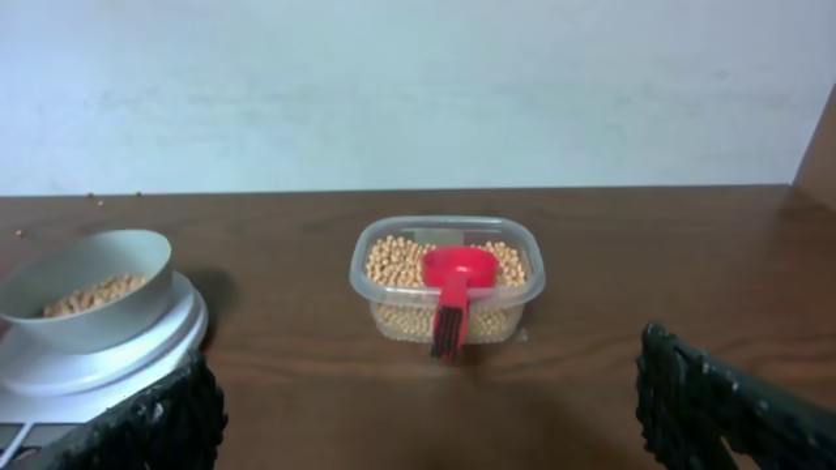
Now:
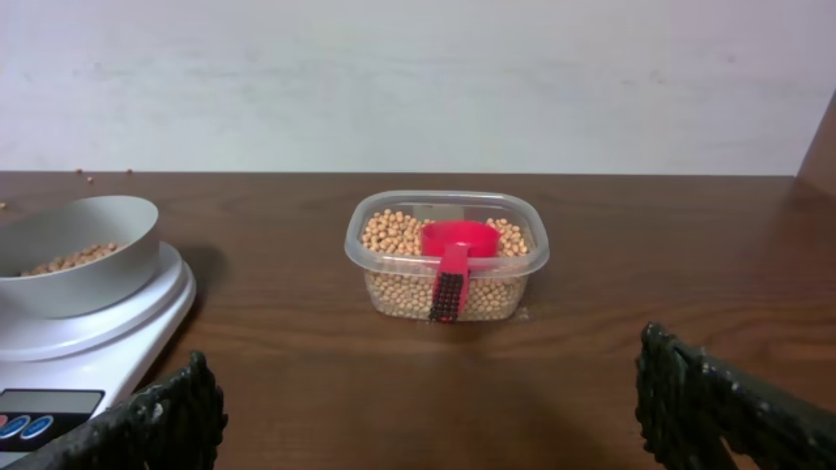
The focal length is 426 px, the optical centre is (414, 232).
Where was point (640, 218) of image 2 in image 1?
[637, 232]
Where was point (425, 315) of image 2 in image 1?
[427, 340]
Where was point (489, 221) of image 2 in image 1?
[488, 244]
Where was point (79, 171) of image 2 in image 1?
[90, 195]
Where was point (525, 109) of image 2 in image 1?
[522, 125]
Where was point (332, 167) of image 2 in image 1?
[335, 186]
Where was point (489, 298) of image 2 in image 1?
[488, 323]
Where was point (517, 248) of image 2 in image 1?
[515, 273]
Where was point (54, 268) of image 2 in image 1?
[74, 303]
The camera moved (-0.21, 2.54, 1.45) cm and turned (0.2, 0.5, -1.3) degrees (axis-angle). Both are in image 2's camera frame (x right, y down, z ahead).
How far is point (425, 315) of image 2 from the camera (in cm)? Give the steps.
Match in image 1: (427, 340)
Lens distortion: small
With the camera's turn undone = (427, 340) rotated by (-0.2, -0.5, 1.3) degrees = (421, 342)
Disparity in y = 342 - 315 = 27 px
Pixels from centre = 342 - 232 = 110 px
Depth = (focal length * move down - pixels from centre * move ahead) / disparity = (426 * 2.54 - 110 * 1.45) / 27 = (1082.04 - 159.5) / 27 = 922.54 / 27 = 34.2 cm
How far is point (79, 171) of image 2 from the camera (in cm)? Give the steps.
Match in image 1: (90, 195)
Lens distortion: small
With the camera's turn undone = (90, 195) rotated by (-0.2, -0.5, 1.3) degrees = (85, 189)
Disparity in y = 189 - 171 = 18 px
Pixels from centre = 189 - 232 = -43 px
Depth = (focal length * move down - pixels from centre * move ahead) / disparity = (426 * 2.54 - (-43) * 1.45) / 18 = (1082.04 - (-62.35)) / 18 = 1144.39 / 18 = 63.6 cm
